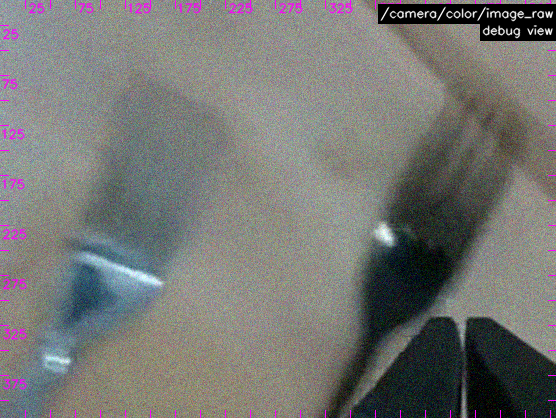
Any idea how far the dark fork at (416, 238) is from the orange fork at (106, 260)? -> I'd say 83mm.
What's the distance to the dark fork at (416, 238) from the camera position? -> I'd say 185mm.
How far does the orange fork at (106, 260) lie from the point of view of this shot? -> It's roughly 202mm from the lens.
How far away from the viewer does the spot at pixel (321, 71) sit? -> Approximately 196mm.
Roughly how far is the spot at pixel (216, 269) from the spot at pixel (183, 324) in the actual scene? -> roughly 17mm
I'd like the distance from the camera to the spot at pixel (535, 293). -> I'd say 177mm.
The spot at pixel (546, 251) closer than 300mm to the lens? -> yes
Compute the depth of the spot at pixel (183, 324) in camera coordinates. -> I'd say 196mm.
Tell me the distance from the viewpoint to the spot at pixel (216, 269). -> 196mm from the camera.
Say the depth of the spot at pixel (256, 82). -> Close to 199mm.
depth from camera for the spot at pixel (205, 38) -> The depth is 204mm.
